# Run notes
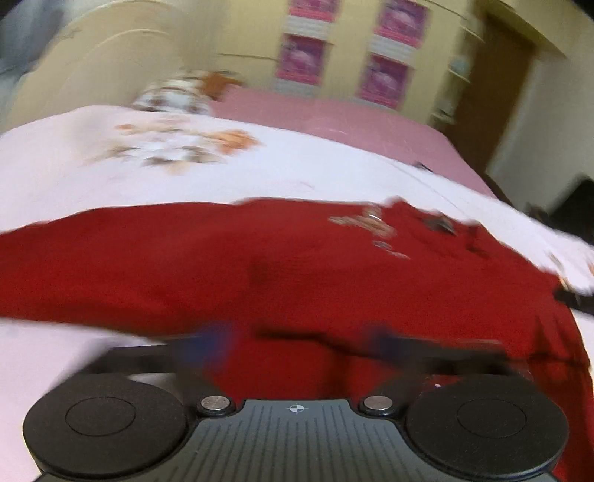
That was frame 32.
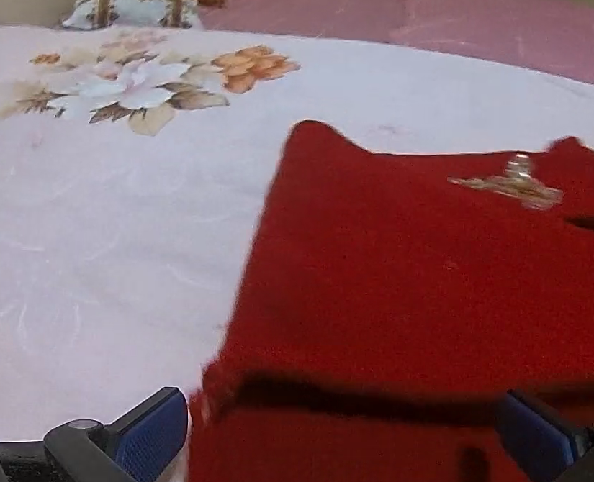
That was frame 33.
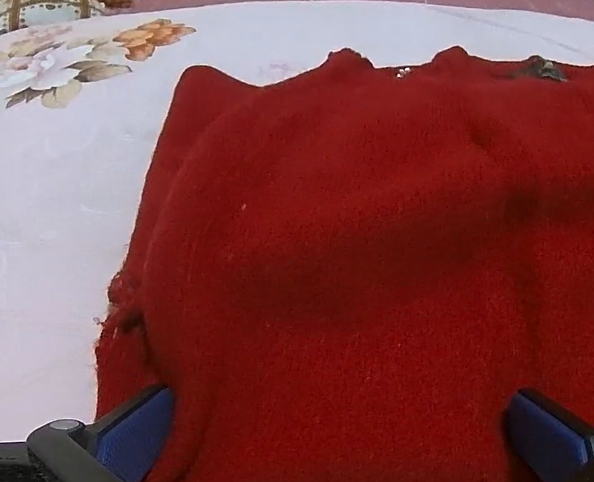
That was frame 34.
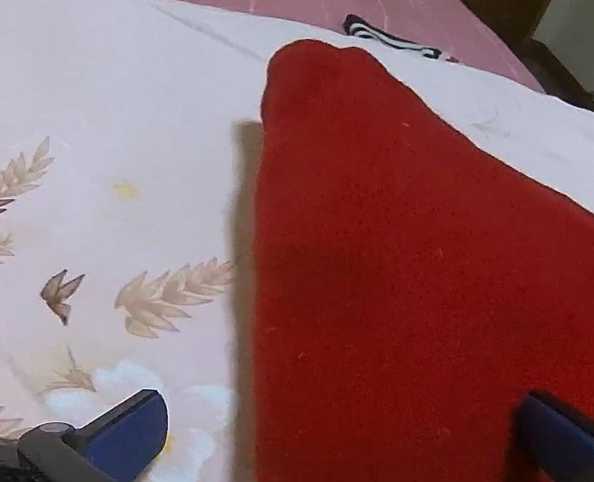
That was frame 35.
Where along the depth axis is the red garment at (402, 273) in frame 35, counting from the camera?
0.14 m
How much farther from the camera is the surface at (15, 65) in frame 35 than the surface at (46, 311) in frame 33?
0.10 m
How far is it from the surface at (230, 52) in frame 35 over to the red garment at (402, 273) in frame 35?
0.25 m
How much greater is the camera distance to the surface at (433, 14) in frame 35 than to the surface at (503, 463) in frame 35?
1.16 m
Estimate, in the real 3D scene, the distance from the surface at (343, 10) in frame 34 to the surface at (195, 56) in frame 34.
0.13 m
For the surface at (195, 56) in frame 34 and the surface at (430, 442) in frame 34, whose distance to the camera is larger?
The surface at (195, 56) in frame 34
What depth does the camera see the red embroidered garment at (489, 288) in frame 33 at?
0.18 m
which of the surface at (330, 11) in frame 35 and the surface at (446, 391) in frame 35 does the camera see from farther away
The surface at (330, 11) in frame 35
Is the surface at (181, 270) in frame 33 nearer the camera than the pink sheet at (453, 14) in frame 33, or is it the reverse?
The surface at (181, 270) in frame 33
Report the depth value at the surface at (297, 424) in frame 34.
0.13 m
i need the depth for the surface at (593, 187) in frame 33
0.24 m
